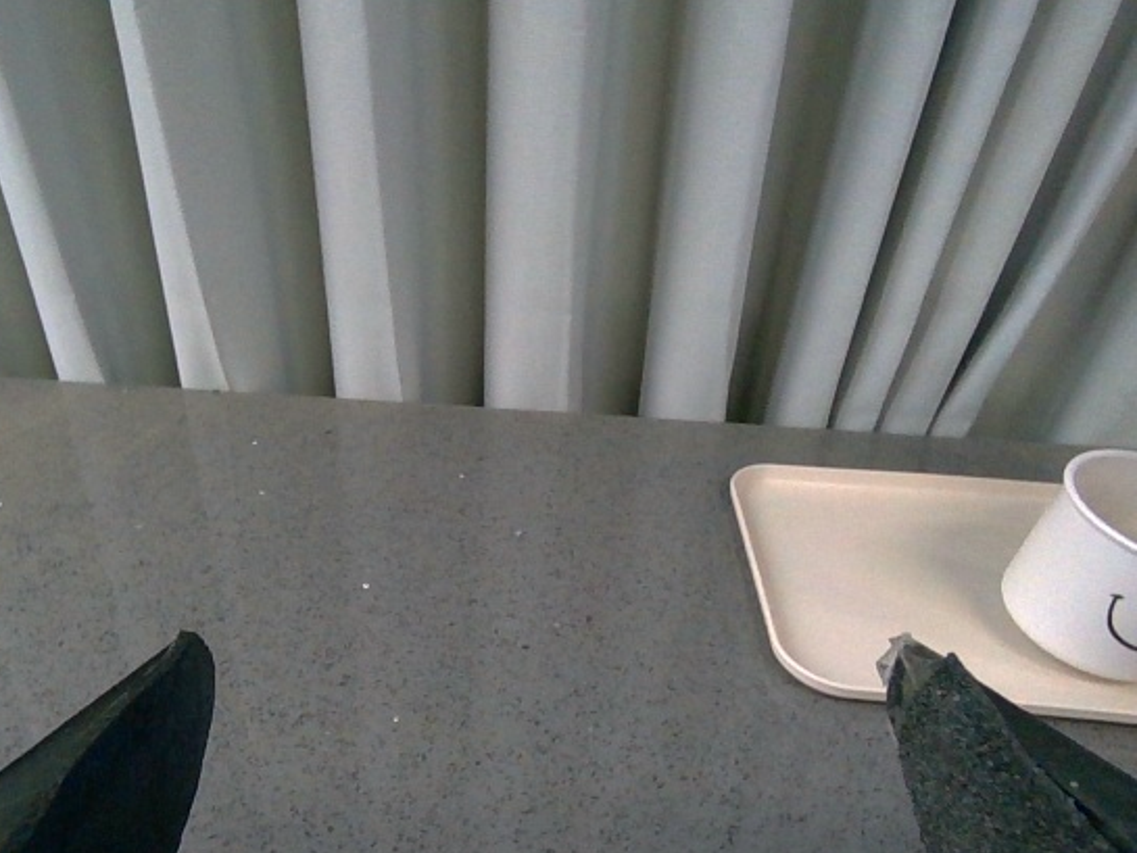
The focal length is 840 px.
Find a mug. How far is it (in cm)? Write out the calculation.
Position in the image: (1069, 582)
Endpoints: (1069, 464), (1069, 664)
Size in the image = 664 - 464 = 200 px
Actual size ≈ 10.3 cm
Distance from the camera = focal length * actual size / size in the image = 840 * 10.3 / 200 = 43.3 cm
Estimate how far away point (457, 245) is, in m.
0.664
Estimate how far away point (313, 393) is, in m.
0.757
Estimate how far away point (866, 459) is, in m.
0.632
